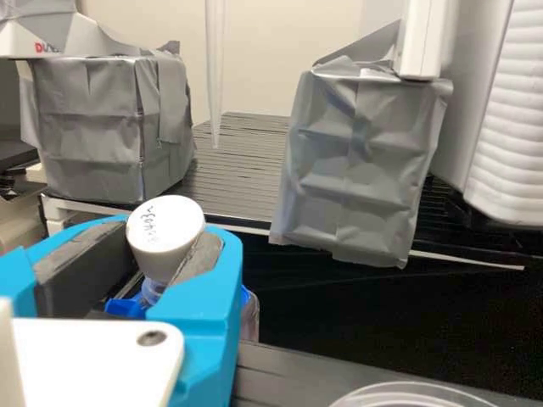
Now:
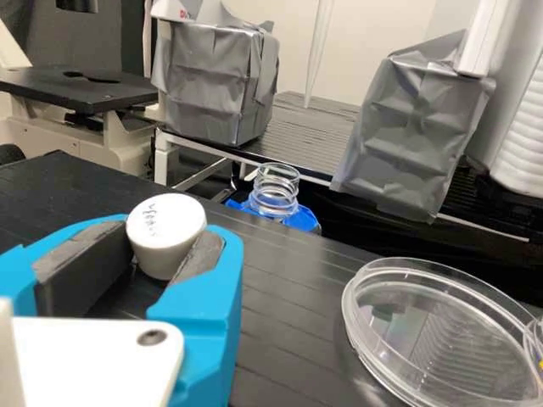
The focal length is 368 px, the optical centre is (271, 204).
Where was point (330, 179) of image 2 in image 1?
[268, 227]
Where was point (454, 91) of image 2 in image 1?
[400, 102]
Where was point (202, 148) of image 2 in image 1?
[104, 211]
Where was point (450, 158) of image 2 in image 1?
[410, 186]
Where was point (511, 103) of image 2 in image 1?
[475, 106]
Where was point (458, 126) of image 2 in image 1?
[414, 146]
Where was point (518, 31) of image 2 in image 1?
[466, 13]
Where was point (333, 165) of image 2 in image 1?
[273, 206]
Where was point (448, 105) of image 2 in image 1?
[396, 121]
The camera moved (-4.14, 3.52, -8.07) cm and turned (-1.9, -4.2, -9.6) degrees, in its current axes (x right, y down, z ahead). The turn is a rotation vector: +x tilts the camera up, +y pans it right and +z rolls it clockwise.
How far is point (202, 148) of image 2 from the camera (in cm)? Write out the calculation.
Same point in image 1: (104, 211)
Lens distortion: small
With the camera's turn undone = (104, 211) rotated by (1.9, 4.2, 9.6) degrees = (137, 174)
Shift in x = 137 - 202 = -65 px
Pixels from centre = 137 - 271 = -134 px
Depth = (focal length × move right - pixels from centre × move ahead) / shift = (368 × (-4.14) - (-134) × (-8.07)) / (-65) = (-1523.52 - 1081.38) / (-65) = -2604.9 / (-65) = 40.1 cm
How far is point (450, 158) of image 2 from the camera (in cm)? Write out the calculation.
Same point in image 1: (410, 186)
Lens distortion: small
With the camera's turn undone = (410, 186) rotated by (1.9, 4.2, 9.6) degrees = (444, 200)
Shift in y = 200 - 158 = 42 px
Pixels from centre = 200 - 204 = -4 px
Depth = (focal length × move down - pixels from centre × move ahead) / shift = (368 × 3.52 - (-4) × (-8.07)) / 42 = (1295.36 - 32.28) / 42 = 1263.08 / 42 = 30.1 cm
